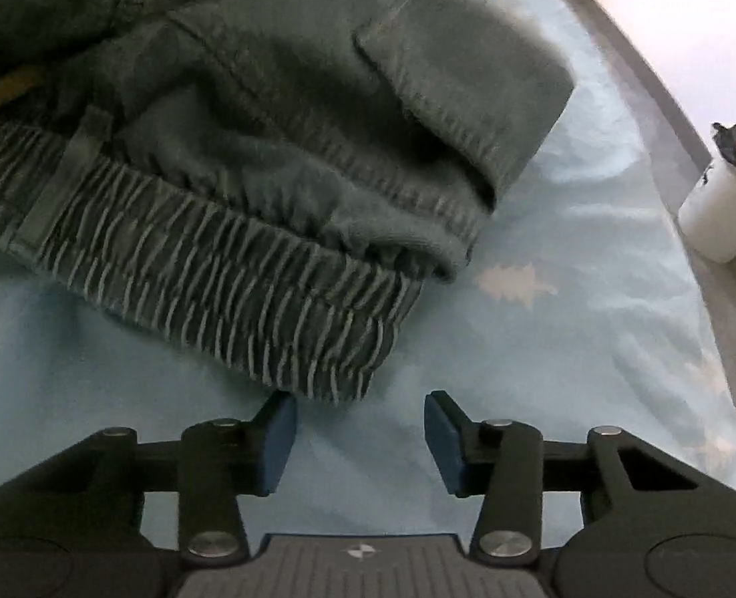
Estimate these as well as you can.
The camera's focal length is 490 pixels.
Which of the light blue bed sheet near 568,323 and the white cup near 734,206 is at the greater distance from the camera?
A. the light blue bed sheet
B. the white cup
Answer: B
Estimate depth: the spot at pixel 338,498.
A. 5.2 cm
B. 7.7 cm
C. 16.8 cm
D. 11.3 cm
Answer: C
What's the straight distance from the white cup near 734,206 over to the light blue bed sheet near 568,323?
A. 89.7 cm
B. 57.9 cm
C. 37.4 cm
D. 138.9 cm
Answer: A
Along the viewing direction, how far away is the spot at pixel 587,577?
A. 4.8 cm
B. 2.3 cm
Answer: A
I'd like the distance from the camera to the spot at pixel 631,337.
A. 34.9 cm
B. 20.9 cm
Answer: B
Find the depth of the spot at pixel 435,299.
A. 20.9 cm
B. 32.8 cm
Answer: A
